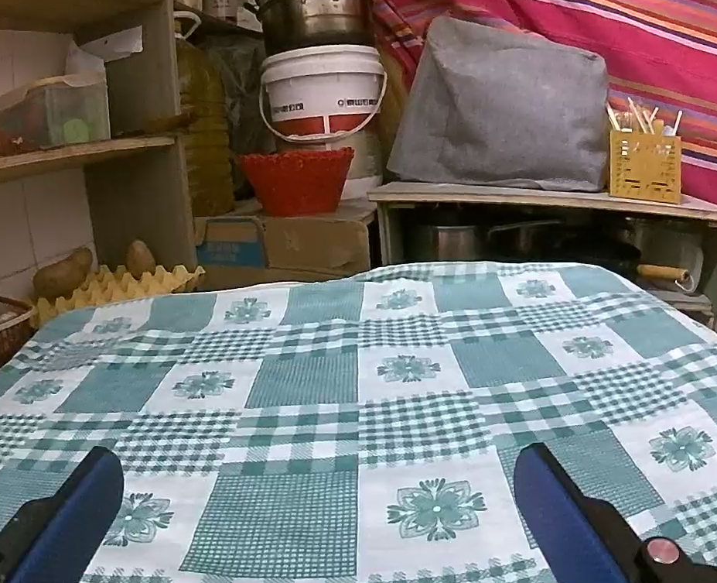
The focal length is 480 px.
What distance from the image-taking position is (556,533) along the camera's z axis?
8.3 centimetres

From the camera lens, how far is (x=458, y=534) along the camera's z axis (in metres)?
0.200

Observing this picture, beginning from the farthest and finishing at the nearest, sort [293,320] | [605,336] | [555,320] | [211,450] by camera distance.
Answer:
[293,320] > [555,320] > [605,336] > [211,450]

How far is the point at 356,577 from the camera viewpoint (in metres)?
0.179

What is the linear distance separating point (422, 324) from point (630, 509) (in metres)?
0.279

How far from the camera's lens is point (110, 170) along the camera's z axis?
88.6 centimetres

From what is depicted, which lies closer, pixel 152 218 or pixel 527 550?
pixel 527 550

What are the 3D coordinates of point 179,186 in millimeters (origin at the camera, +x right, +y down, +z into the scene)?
(-338, -205, 855)

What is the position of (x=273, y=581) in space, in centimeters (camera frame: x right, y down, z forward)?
(-3.5, 12.4, 17.7)

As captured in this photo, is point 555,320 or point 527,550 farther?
point 555,320

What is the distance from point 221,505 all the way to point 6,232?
0.782 meters

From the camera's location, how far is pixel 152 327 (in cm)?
47.4

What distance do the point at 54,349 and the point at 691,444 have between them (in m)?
0.566

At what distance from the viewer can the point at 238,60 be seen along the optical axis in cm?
113.2

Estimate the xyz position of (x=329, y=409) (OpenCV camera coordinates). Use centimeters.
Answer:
(-1.9, 7.9, 31.6)

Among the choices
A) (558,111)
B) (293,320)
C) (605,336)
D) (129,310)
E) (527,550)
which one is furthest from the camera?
(558,111)

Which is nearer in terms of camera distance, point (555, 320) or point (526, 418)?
point (526, 418)

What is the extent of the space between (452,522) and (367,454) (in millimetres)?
73

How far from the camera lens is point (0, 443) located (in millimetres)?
266

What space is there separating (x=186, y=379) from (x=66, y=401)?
0.105 meters

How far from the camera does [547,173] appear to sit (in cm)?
90.2

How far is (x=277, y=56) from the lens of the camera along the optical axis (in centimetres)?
102.3

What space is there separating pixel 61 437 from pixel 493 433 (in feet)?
0.959
